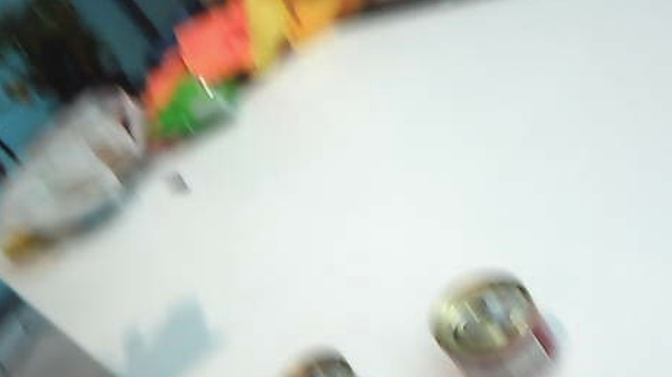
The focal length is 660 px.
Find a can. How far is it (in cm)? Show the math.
Location: (488, 326)
Edges: (452, 357), (536, 308)
Apparent size = √((536 − 452)² + (357 − 308)²) = 97 px
Physical size ≈ 5.0 cm
Depth = focal length × physical size ÷ apparent size = 660 × 5.0 ÷ 97 = 34.0 cm
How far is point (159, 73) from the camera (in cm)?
107.0
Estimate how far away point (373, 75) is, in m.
0.758
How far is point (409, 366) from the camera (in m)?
0.402
